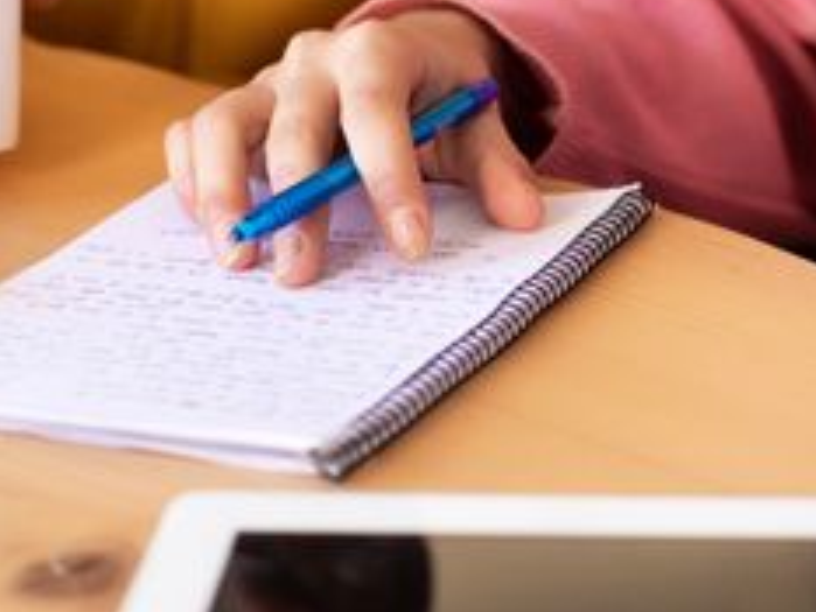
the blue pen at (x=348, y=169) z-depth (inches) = 43.9
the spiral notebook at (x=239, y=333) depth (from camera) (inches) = 41.6
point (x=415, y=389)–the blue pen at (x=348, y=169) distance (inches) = 4.8
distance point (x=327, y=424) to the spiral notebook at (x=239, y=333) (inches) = 3.0
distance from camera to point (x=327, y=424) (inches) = 38.9
